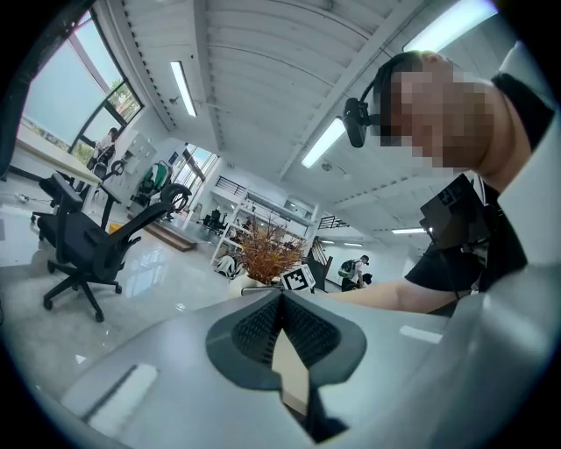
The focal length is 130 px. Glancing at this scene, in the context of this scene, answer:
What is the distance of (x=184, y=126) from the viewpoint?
9.083 feet

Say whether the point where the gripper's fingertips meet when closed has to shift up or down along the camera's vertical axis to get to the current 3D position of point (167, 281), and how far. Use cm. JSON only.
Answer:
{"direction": "down", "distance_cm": 68.8}

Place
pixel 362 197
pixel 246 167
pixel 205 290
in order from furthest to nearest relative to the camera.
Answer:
pixel 246 167 → pixel 362 197 → pixel 205 290

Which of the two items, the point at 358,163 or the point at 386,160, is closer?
the point at 386,160

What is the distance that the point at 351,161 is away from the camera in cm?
218.7

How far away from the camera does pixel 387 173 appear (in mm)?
1952

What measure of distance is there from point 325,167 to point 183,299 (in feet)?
9.25

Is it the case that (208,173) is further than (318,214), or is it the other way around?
(208,173)

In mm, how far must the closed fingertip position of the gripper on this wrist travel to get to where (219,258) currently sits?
2846

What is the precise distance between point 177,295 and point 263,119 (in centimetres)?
300.8

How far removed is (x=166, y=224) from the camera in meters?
2.84

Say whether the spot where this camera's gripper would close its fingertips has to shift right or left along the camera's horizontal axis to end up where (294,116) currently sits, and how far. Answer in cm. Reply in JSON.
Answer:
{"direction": "right", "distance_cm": 21.8}

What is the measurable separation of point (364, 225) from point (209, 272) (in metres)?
4.79

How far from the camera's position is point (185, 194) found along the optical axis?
0.74m

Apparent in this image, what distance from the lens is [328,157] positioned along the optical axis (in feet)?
7.74

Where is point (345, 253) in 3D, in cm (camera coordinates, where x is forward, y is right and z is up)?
(576.9, 309.5, -137.8)

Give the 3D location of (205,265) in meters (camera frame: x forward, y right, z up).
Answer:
(2.434, -1.523, -0.851)

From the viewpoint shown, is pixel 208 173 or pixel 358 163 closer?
pixel 358 163

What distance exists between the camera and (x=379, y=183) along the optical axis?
2.31m

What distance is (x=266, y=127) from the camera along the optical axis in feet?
7.28

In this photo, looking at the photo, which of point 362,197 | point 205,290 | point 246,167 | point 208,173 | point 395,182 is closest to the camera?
point 205,290

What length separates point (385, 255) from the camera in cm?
420.9

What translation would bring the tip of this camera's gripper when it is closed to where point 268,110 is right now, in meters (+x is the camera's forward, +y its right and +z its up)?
(1.714, -0.198, 1.958)

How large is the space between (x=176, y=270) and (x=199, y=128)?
3.46 m

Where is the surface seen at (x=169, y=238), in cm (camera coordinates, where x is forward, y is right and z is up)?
(242.6, -244.7, -31.8)

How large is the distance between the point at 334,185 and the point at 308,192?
0.89 metres

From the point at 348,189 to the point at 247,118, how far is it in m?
2.77
